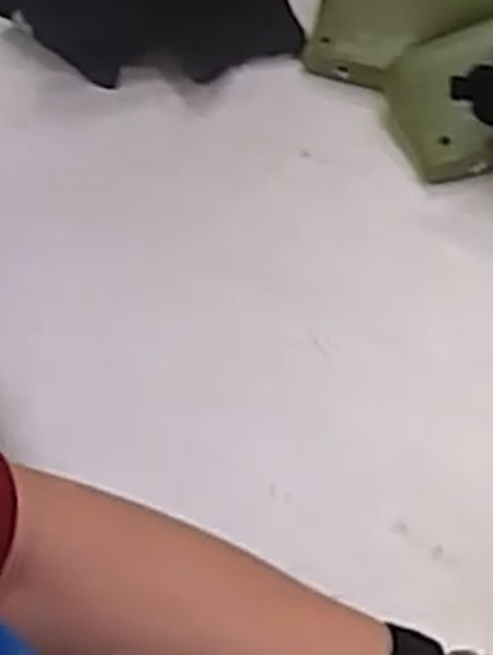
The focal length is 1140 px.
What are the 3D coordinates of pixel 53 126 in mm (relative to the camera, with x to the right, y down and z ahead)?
(-140, -147, 837)

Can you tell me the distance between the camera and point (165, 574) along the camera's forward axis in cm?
41.1

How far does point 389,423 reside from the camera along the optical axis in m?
0.674

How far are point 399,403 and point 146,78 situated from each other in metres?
0.329

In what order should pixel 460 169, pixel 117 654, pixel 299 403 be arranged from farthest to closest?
1. pixel 460 169
2. pixel 299 403
3. pixel 117 654

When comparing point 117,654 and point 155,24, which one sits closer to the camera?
point 117,654

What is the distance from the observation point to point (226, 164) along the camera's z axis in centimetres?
80.0

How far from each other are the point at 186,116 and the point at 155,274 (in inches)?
5.45

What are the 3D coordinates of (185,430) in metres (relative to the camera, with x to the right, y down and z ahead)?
(-0.035, 0.060, 0.686)

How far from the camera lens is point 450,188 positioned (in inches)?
30.70

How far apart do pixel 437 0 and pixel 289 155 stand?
0.523ft

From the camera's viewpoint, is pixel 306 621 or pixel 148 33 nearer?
pixel 306 621

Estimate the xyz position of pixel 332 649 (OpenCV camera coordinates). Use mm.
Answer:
(32, 118, 428)

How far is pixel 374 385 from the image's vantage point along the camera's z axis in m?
0.688

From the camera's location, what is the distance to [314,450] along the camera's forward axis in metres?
0.669

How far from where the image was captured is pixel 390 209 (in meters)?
0.776

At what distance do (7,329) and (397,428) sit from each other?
0.843 ft

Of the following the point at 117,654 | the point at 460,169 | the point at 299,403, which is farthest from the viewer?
the point at 460,169

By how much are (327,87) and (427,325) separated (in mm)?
227

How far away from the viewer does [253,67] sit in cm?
84.4

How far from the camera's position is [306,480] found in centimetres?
66.0

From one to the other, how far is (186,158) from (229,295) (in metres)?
0.127

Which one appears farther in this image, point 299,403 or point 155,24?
point 155,24
